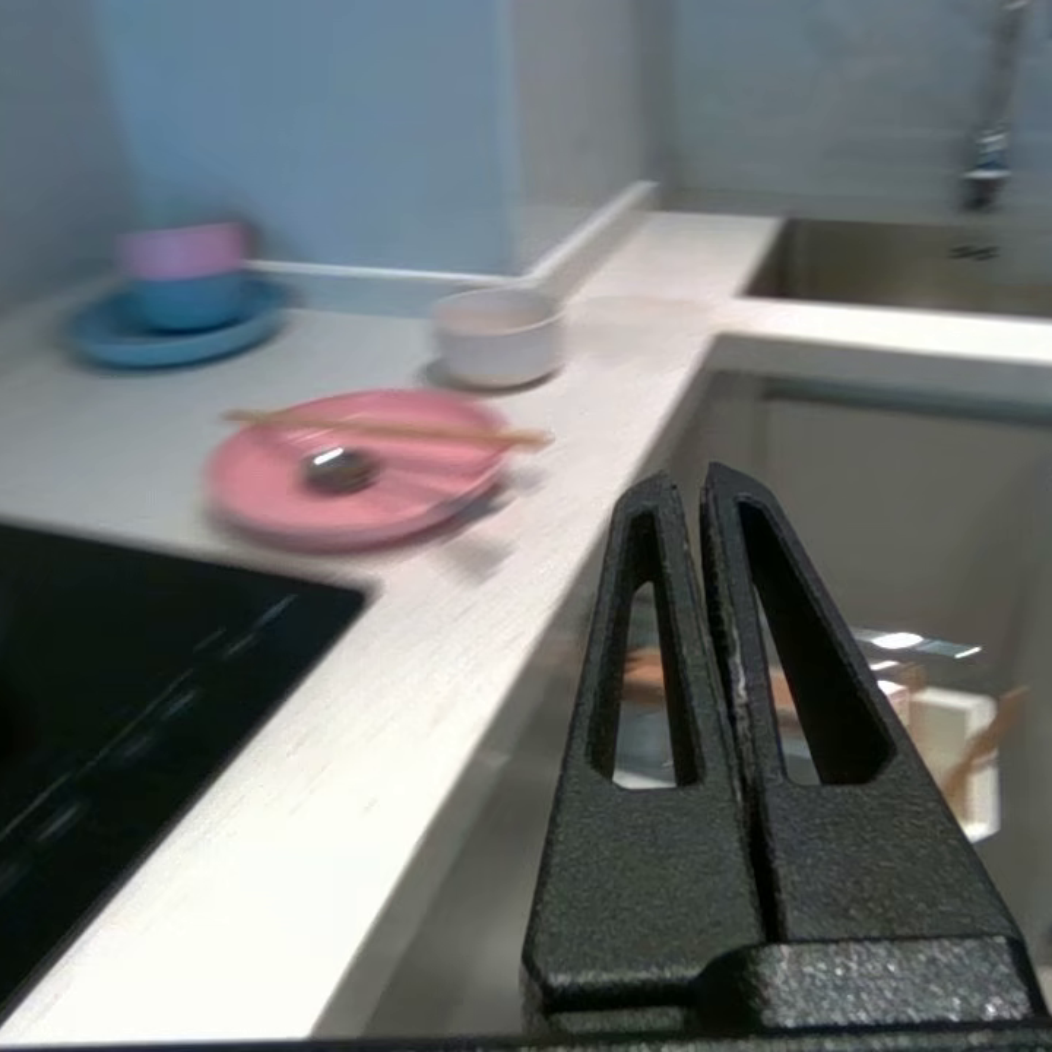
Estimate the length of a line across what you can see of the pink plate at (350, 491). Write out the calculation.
Physical span: about 17.0 cm
Edges: (206, 477), (469, 503)
Apparent span = sqrt((469 - 206)^2 + (503 - 477)^2) = 264 px
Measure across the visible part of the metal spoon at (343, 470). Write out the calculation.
Physical span: about 4.6 cm
Edges: (303, 470), (377, 470)
Apparent span = 377 - 303 = 74 px
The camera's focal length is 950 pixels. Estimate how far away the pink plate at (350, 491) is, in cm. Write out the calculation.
Depth = focal length * physical span / apparent span = 950 * 17.0 / 264 = 61.2 cm
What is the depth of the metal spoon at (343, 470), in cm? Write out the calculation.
Depth = focal length * physical span / apparent span = 950 * 4.6 / 74 = 59.1 cm
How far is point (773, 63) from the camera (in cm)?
131.4
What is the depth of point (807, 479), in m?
0.951
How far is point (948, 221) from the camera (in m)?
1.303
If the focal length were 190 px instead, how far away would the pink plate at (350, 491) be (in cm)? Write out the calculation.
Depth = focal length * physical span / apparent span = 190 * 17.0 / 264 = 12.2 cm
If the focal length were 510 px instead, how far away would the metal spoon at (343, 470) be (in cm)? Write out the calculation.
Depth = focal length * physical span / apparent span = 510 * 4.6 / 74 = 31.7 cm
